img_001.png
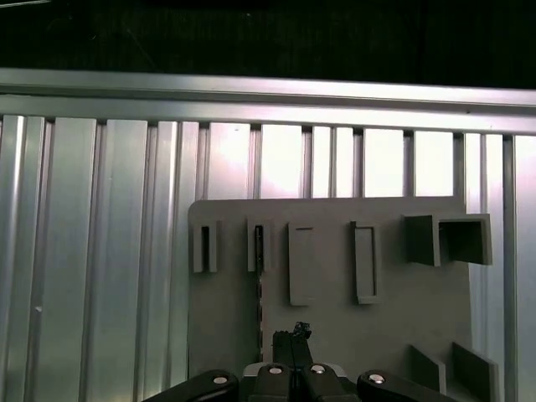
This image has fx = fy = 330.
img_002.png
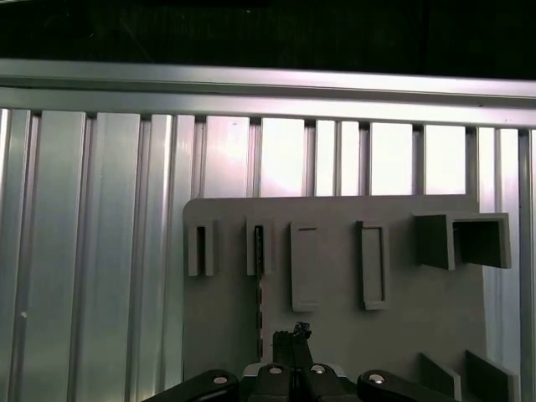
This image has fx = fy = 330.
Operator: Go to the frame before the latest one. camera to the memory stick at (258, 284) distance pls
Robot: The depth is 23.6cm.
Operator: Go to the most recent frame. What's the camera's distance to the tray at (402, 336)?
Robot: 22.6cm or so.
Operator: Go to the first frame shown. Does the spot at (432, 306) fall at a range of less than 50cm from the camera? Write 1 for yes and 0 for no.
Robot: 1
